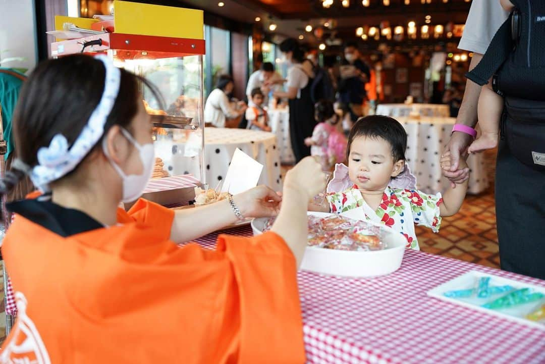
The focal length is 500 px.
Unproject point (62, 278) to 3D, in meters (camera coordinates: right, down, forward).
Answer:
(-0.38, 0.18, 0.92)

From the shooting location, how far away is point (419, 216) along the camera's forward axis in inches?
76.2

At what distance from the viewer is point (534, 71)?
143 cm

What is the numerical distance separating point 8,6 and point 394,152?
509 cm

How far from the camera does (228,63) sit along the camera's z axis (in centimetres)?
1422

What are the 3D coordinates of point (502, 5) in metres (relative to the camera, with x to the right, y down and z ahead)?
(0.73, -0.56, 1.60)

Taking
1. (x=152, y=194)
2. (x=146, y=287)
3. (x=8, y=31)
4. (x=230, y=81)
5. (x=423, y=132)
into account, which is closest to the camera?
(x=146, y=287)

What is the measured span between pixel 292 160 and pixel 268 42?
9511 mm

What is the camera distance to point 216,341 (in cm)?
98

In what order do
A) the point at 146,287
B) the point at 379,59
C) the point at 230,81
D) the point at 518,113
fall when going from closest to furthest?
1. the point at 146,287
2. the point at 518,113
3. the point at 230,81
4. the point at 379,59

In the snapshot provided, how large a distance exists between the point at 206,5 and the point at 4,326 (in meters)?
10.4

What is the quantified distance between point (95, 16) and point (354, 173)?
5.19 feet

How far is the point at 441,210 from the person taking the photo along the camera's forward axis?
1897mm

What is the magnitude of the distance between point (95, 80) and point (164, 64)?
1.64 meters

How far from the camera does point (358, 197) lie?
1950mm

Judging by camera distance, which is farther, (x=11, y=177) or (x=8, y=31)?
(x=8, y=31)

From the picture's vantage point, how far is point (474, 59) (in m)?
2.01

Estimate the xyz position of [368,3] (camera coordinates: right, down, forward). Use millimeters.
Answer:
(2189, -4077, 11508)

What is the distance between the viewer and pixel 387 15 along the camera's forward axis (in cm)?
1338

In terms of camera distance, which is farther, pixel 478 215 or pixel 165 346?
pixel 478 215

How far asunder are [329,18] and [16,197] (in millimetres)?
11620

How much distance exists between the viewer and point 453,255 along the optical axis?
13.4ft
